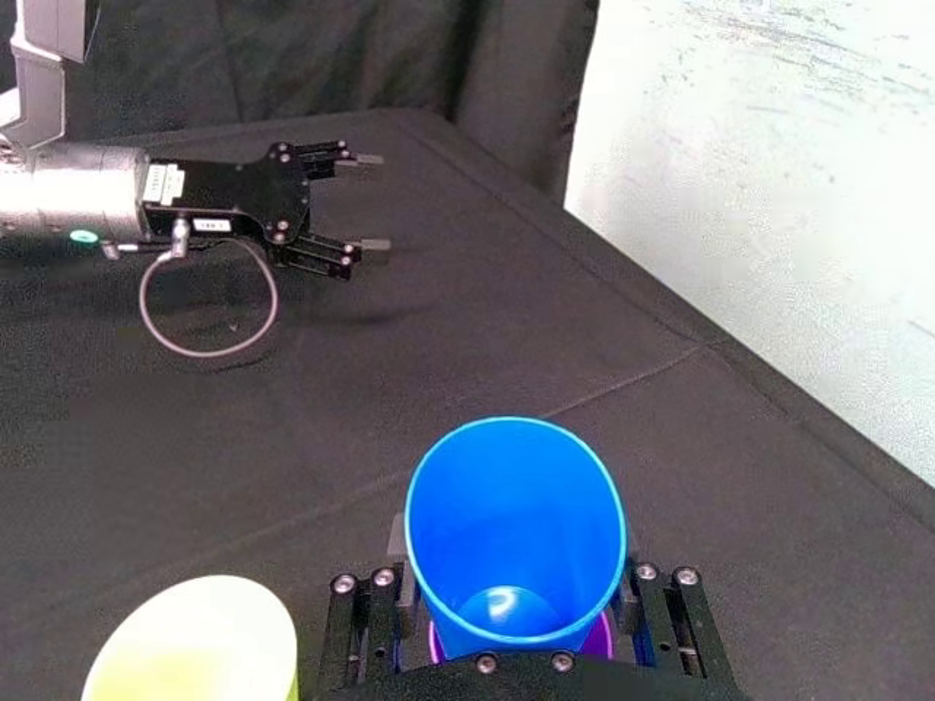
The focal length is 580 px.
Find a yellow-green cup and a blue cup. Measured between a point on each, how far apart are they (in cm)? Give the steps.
Yellow-green cup: pixel (212, 638), depth ≈ 20.6 cm
Blue cup: pixel (514, 511), depth ≈ 18.8 cm
Offset across the image ≈ 11.9 cm
Depth offset = 20.6 − 18.8 = 1.8 cm
Straight-line distance = √(offset across the image² + depth offset²) = √(11.9² + 1.8²) = 12.0 cm
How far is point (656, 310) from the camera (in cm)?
49.2
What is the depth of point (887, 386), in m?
0.624
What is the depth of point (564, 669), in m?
0.117
